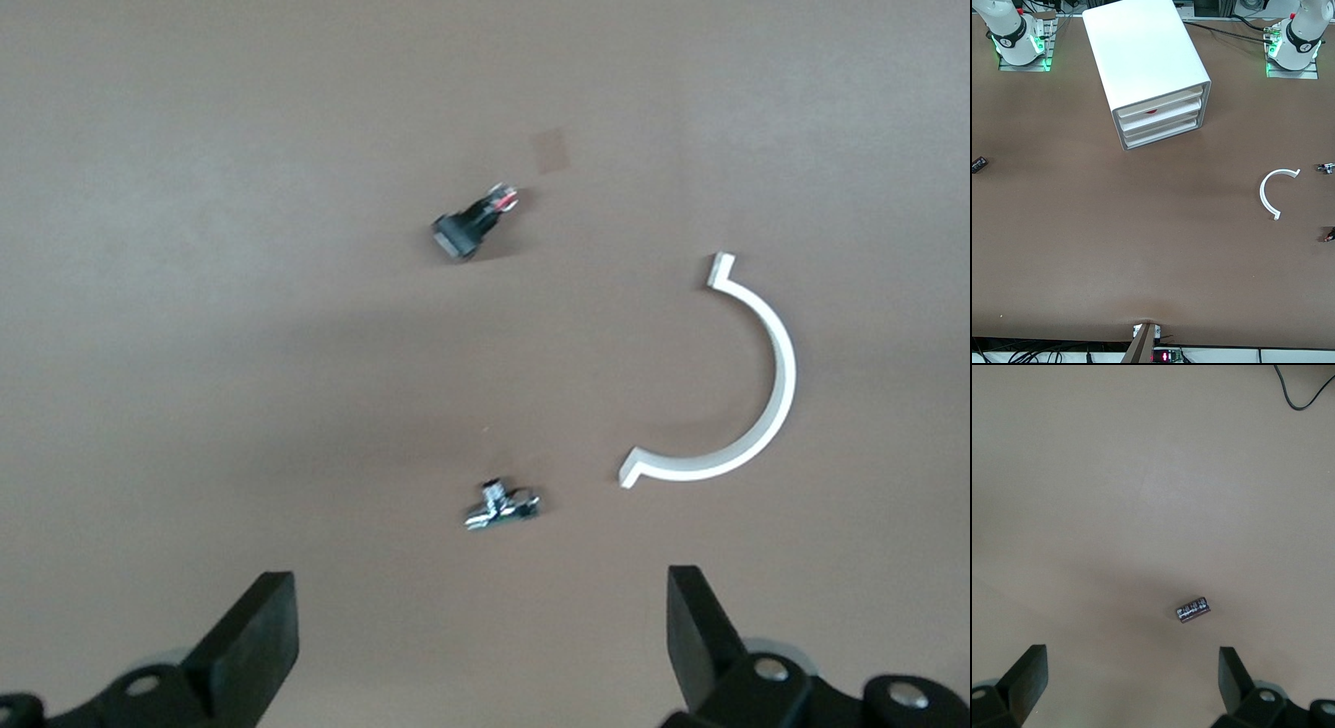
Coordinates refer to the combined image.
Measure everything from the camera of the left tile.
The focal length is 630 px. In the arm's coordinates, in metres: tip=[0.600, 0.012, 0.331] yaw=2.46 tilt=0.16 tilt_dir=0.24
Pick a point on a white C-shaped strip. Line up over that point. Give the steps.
White C-shaped strip: at (785, 386)
Spot straight below the gripper: (553, 333)
Error right in the image ≈ 0.176 m
Error up in the image ≈ -0.039 m
Image right, in the arm's axes = (cos(yaw), sin(yaw)) = (cos(2.46), sin(2.46)) = (-0.777, 0.630)
Image up, in the arm's axes = (-sin(yaw), cos(yaw)) = (-0.630, -0.777)
Move = error right * image right + error up * image up = 0.176 * (-0.777, 0.630) + (-0.039) * (-0.630, -0.777) = (-0.112, 0.141) m
Goal = tip + move = (0.600, 0.012) + (-0.112, 0.141) = (0.488, 0.153) m
Distance to move = sqrt((-0.112)^2 + 0.141^2) = 0.180 m
Lined up already (within 0.02 m)? 0.180 >= 0.02, so no
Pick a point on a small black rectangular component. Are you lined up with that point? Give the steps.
Small black rectangular component: at (471, 228)
Spot straight below the gripper: (553, 333)
Error right in the image ≈ -0.055 m
Error up in the image ≈ 0.082 m
Image right, in the arm's axes = (cos(yaw), sin(yaw)) = (cos(2.46), sin(2.46)) = (-0.777, 0.630)
Image up, in the arm's axes = (-sin(yaw), cos(yaw)) = (-0.630, -0.777)
Move = error right * image right + error up * image up = -0.055 * (-0.777, 0.630) + 0.082 * (-0.630, -0.777) = (-0.009, -0.098) m
Goal = tip + move = (0.600, 0.012) + (-0.009, -0.098) = (0.591, -0.086) m
Distance to move = sqrt((-0.009)^2 + (-0.098)^2) = 0.098 m
Lined up (within 0.02 m)? 0.098 >= 0.02, so no
